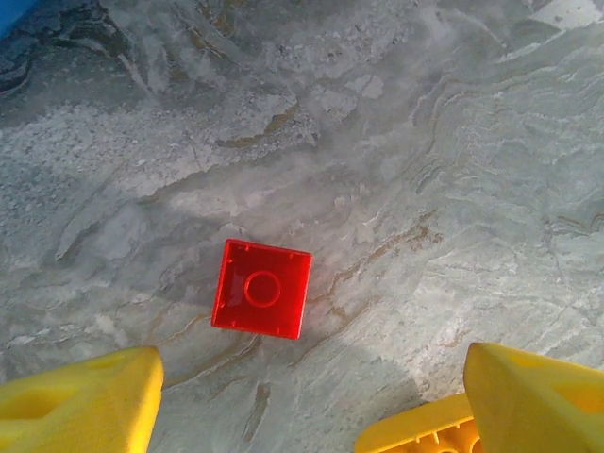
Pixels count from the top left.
Q1. If the red brick at (261,287) shifted slightly right in the frame, would the horizontal distance between the red brick at (261,287) and the yellow brick at (415,436) shrink?
A1. yes

Q2. To reach the yellow brick at (415,436) from the image centre, should the gripper move towards or away from the image's left edge?
A2. away from

